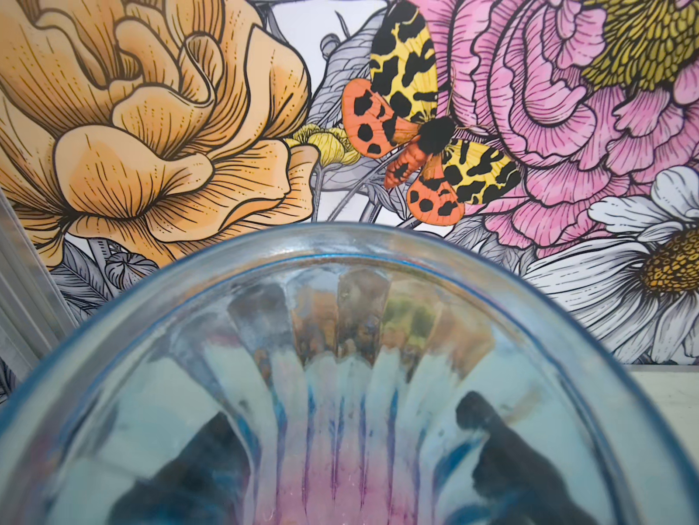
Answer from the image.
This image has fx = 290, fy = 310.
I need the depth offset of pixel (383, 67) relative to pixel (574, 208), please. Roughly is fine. -5 cm
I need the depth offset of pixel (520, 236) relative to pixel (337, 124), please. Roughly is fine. 5 cm
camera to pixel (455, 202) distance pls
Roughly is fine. 25 cm
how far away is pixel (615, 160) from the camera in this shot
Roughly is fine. 23 cm
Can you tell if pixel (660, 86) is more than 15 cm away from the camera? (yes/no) yes
